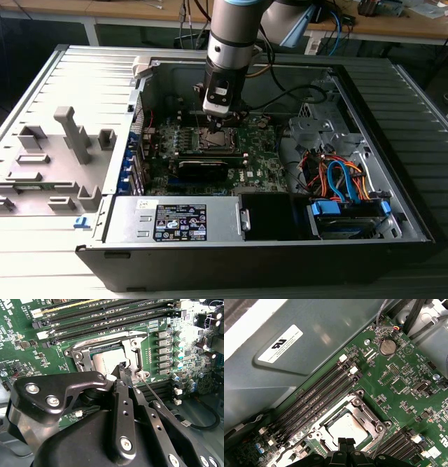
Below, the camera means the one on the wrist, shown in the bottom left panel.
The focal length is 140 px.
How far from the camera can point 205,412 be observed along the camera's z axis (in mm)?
208

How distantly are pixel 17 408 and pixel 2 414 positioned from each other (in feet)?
0.72

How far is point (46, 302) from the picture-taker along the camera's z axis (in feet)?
0.47

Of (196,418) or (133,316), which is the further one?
(196,418)

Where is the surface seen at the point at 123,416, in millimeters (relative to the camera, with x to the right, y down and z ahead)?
(6, 19, 82)

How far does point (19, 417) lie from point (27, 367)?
0.429 feet

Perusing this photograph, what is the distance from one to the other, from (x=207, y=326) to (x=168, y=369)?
0.07 metres

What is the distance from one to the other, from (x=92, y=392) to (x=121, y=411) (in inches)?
1.30

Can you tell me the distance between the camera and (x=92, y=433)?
0.07m

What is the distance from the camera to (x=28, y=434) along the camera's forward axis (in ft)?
0.22

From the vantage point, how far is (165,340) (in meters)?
0.17

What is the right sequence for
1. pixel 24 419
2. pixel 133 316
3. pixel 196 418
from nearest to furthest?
pixel 24 419, pixel 133 316, pixel 196 418

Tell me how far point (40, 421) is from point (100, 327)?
0.12 m

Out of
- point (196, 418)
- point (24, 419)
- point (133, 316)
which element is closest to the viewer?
point (24, 419)

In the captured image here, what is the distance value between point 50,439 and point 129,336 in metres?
0.14

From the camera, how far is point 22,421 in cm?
6.8

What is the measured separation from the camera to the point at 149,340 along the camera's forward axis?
17.6 cm

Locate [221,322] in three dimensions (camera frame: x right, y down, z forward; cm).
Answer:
(13.3, -7.3, 17.2)

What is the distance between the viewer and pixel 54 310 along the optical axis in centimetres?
14.5

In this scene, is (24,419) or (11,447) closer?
(24,419)

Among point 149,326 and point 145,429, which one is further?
point 149,326

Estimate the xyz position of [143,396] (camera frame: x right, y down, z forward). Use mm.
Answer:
(27, 11, 122)

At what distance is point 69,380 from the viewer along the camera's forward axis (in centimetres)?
9.2
